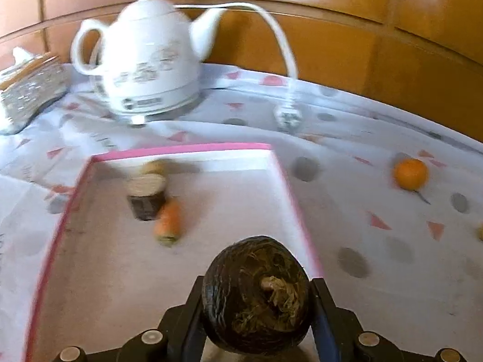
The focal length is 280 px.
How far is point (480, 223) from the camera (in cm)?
27.9
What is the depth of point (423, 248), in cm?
24.0
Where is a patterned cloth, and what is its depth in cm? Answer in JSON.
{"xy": [404, 259], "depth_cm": 22.6}
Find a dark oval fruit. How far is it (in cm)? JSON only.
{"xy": [257, 306], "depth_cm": 9.0}
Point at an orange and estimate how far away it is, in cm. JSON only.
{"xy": [410, 172], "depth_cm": 28.7}
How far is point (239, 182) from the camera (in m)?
0.267
